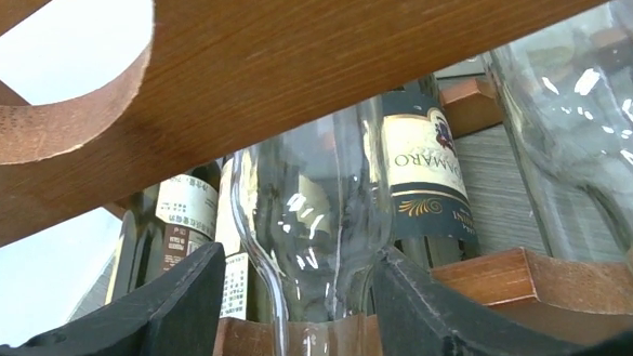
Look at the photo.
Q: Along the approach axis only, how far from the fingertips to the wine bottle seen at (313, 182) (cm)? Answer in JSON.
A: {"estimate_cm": 0.7}
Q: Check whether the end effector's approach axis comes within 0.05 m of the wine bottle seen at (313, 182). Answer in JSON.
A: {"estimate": true}
